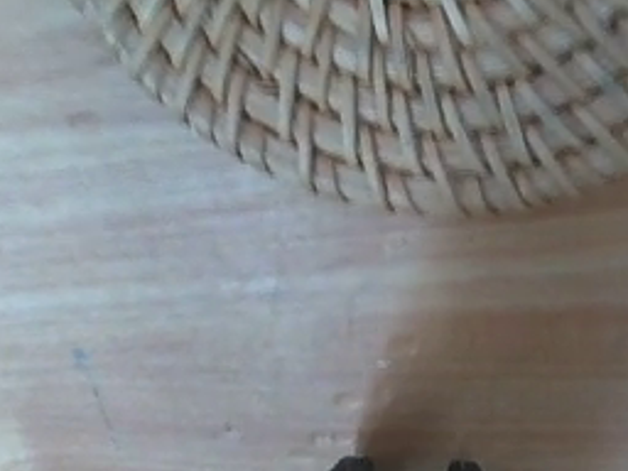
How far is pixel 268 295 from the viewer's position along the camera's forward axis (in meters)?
0.140

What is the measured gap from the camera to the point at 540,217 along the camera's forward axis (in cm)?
12.6

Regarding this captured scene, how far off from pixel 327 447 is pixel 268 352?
19 mm

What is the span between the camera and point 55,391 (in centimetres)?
15.7

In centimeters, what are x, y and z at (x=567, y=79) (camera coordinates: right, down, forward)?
(3.0, -1.9, 11.4)

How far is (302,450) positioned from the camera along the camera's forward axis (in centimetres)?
15.0

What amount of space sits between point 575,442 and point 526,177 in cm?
4.3

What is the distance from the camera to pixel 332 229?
13.4 centimetres

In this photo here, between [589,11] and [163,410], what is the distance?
0.289 ft

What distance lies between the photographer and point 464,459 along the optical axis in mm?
143

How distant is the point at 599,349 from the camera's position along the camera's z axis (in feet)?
0.427

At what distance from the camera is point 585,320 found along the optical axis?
129 mm

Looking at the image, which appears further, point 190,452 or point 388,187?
point 190,452

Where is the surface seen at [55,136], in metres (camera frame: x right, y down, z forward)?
(-0.035, -0.013, 0.139)

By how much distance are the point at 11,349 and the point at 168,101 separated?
0.052 meters

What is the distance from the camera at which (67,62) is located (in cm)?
13.4

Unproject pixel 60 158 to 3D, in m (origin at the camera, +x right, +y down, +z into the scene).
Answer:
(-0.035, -0.010, 0.140)

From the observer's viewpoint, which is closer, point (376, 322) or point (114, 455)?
point (376, 322)

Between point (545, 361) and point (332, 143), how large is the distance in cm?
4.3
